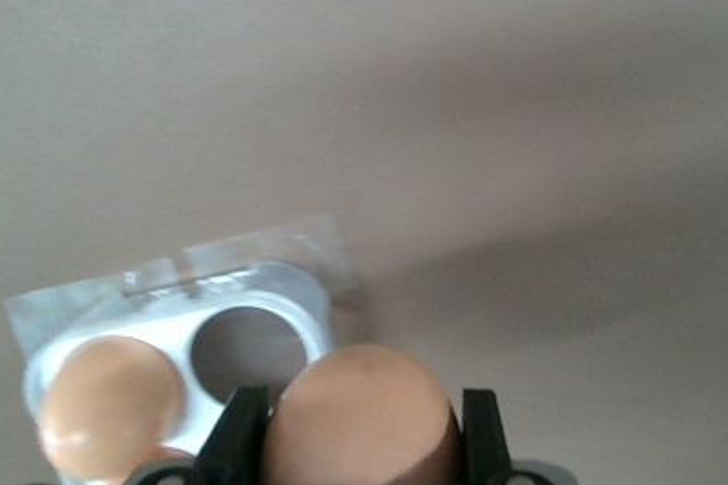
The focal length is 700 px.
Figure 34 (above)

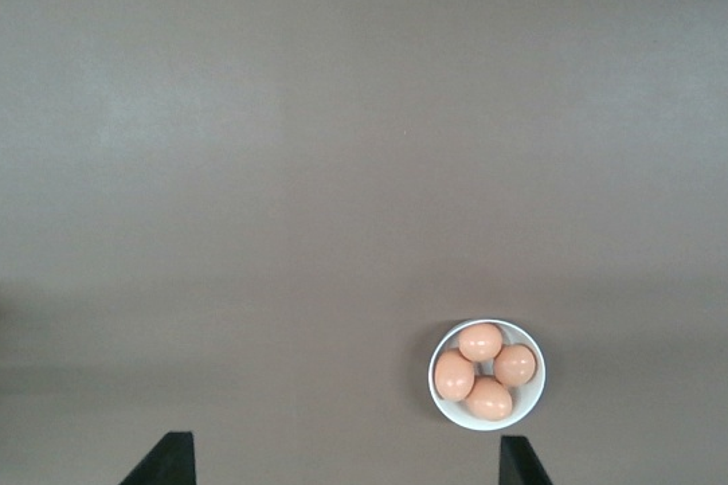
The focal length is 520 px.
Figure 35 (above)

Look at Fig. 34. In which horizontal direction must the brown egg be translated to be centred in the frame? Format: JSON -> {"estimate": "right"}
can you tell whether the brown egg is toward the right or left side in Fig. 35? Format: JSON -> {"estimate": "right"}
